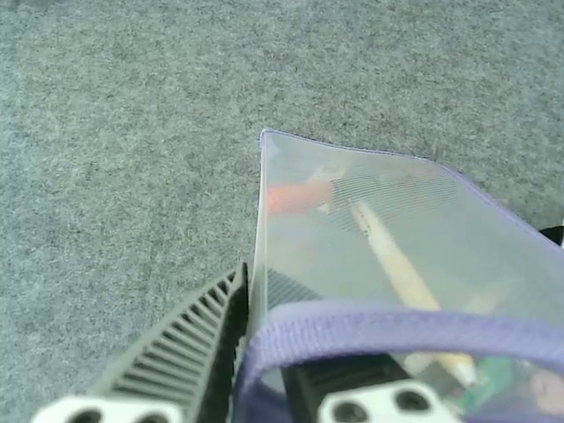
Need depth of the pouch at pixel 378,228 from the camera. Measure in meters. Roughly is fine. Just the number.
0.25
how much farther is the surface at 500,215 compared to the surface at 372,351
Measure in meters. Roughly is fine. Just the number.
0.18
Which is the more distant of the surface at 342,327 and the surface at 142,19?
surface at 142,19
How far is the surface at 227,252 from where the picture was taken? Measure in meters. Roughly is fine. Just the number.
0.26
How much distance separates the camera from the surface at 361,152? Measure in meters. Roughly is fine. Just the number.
0.29
